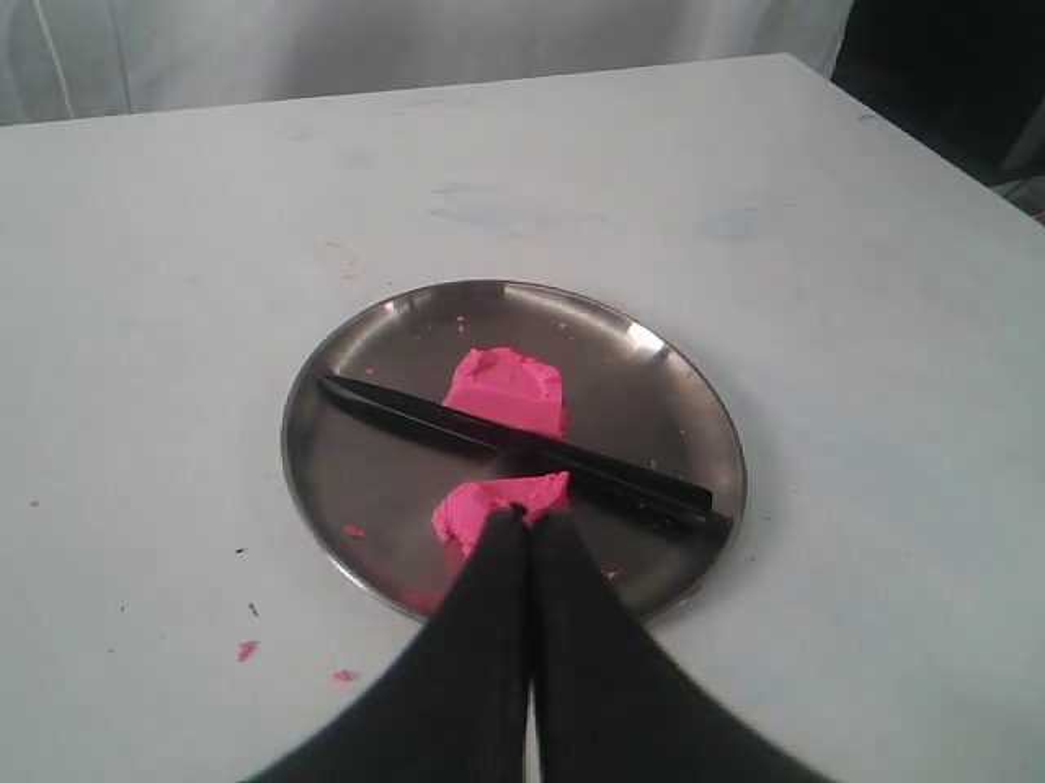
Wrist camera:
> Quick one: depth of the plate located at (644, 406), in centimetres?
Approximately 50.2 centimetres.
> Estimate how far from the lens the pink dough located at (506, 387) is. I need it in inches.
Approximately 17.9 inches.
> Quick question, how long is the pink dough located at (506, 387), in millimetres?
Approximately 63 millimetres.
